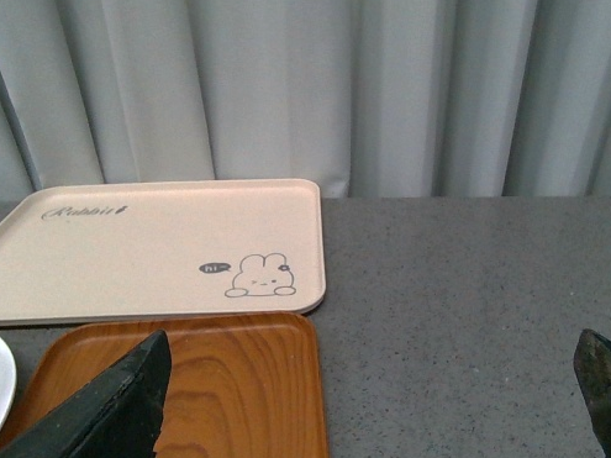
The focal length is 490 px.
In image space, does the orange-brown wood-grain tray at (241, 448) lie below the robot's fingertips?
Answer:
Yes.
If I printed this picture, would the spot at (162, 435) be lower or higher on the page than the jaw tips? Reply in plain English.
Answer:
The spot at (162, 435) is lower in the picture.
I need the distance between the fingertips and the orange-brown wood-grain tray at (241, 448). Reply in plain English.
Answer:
The fingertips are 268 millimetres from the orange-brown wood-grain tray.
